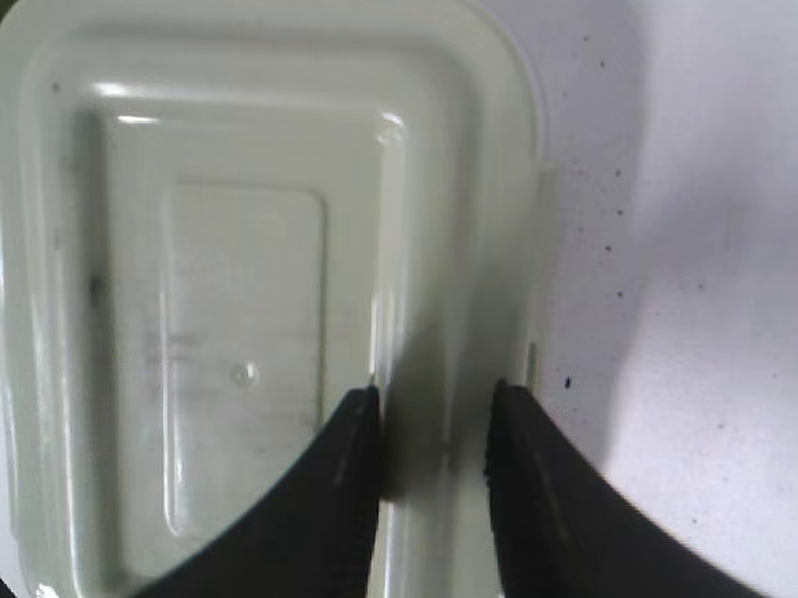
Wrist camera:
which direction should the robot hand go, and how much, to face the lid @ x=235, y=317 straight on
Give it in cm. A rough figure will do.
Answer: left: 4 centimetres and up: 2 centimetres
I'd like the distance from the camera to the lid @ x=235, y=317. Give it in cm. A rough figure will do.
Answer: 13 centimetres
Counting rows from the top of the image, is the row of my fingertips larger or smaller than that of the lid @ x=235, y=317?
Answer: larger
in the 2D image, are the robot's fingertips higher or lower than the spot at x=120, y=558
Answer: higher
